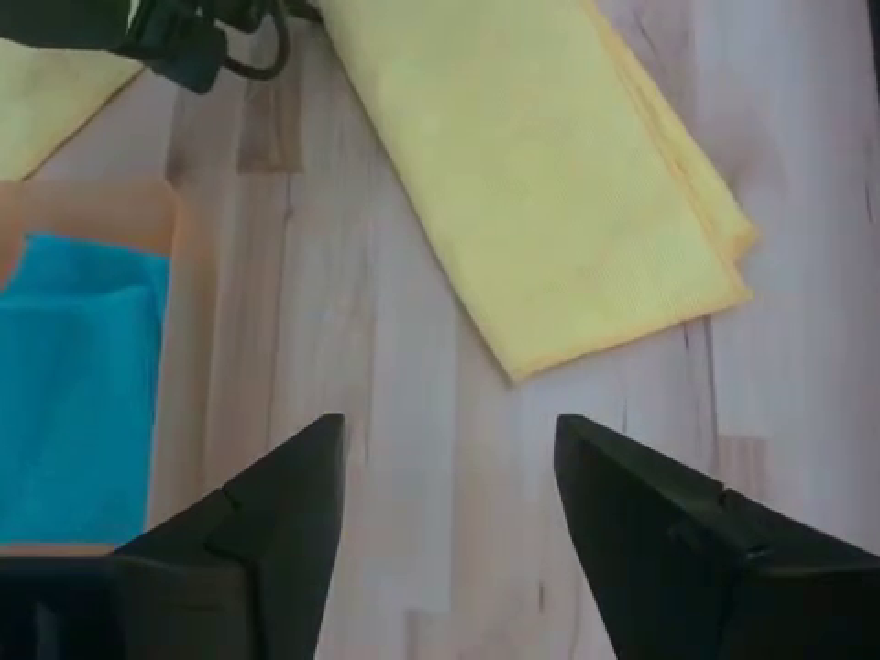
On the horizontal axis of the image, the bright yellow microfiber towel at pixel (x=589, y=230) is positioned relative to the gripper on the right.
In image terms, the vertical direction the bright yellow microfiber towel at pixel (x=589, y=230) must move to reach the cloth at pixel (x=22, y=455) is down.
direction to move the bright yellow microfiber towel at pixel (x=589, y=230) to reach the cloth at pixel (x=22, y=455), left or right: left
